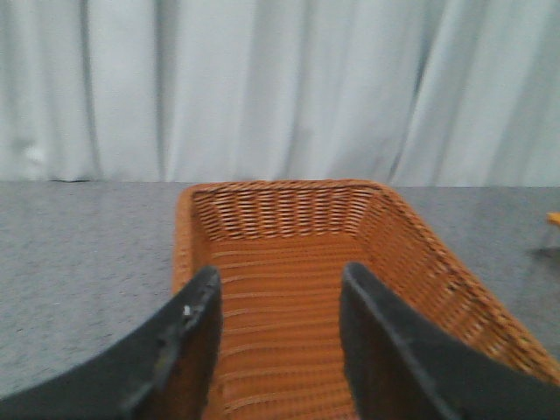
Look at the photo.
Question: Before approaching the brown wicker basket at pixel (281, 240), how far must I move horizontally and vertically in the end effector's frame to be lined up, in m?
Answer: right: 0.006 m; down: 0.146 m

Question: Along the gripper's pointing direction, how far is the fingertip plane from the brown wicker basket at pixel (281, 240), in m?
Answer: approx. 0.333 m

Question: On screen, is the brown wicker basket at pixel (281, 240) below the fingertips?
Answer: no

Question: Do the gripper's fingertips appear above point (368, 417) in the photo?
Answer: yes

